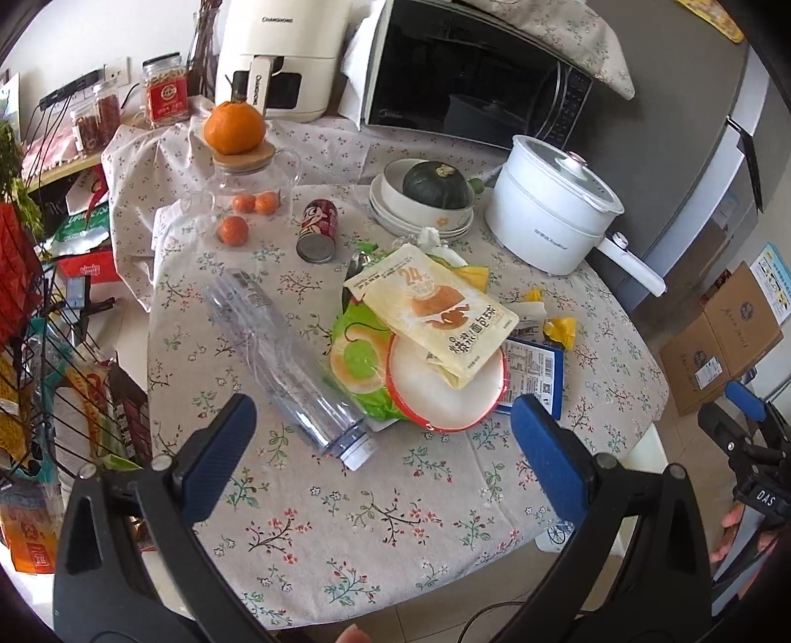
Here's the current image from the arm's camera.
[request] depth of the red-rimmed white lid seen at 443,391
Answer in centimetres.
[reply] 26.2 centimetres
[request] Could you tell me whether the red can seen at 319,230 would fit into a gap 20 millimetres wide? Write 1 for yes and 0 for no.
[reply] 0
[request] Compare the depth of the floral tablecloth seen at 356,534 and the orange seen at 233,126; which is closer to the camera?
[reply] the floral tablecloth
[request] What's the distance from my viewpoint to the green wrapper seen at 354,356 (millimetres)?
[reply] 288 millimetres
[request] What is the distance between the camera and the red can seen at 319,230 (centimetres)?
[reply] 36.5 centimetres
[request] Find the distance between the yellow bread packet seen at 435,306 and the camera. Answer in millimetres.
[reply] 274 millimetres
